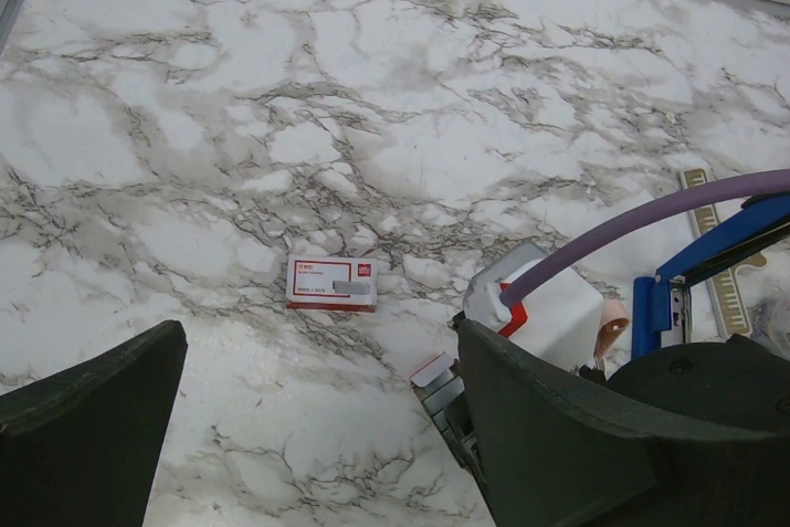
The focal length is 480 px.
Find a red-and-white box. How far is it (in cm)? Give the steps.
Position in the image: (332, 283)
Endpoints: (287, 281), (375, 285)
Span in pixels = √((375 − 287)² + (285 − 281)²) = 88 px
True span ≈ 6.6 cm
Depth = focal length × true span ÷ span in pixels = 480 × 6.6 ÷ 88 = 36.0 cm
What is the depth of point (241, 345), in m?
0.359
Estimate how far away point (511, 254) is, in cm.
21.6
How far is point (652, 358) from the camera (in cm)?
15.4
